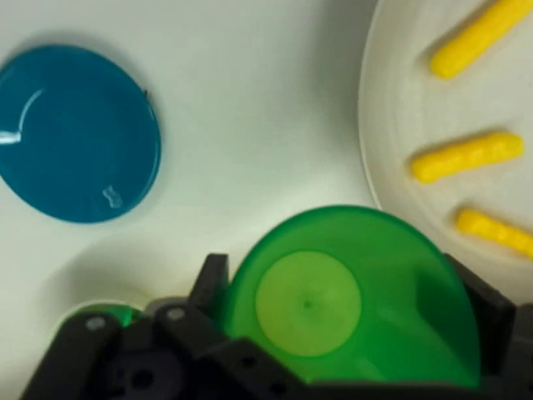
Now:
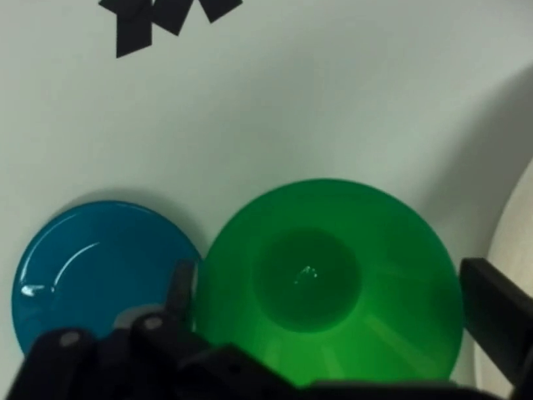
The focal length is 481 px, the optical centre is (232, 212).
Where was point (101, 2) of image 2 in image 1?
out of view
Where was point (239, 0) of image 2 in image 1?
out of view
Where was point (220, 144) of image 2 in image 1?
out of view
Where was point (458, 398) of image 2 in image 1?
on the gripper
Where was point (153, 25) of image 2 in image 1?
out of view
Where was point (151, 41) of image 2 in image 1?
out of view
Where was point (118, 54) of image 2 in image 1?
out of view
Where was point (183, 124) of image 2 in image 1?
out of view
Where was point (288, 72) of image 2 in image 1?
out of view
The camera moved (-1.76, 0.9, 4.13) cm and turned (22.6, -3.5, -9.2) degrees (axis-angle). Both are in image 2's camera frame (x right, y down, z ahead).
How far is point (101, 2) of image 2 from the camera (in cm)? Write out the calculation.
Same point in image 1: out of view, so can't triangulate
Estimated depth ~ 23.5 cm
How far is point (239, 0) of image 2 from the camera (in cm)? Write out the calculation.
Same point in image 1: out of view, so can't triangulate
Estimated depth ~ 22.4 cm
